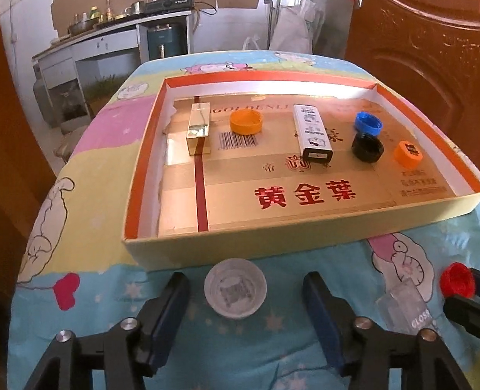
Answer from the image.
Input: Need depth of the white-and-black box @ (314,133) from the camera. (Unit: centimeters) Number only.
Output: 19.2
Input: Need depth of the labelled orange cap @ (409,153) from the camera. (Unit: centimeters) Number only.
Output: 18.6
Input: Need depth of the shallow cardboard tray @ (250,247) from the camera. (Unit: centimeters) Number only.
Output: 11.7
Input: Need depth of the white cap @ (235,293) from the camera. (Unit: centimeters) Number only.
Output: 10.9
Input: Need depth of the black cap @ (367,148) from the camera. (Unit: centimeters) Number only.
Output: 18.5
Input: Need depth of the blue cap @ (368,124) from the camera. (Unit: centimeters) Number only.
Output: 22.1
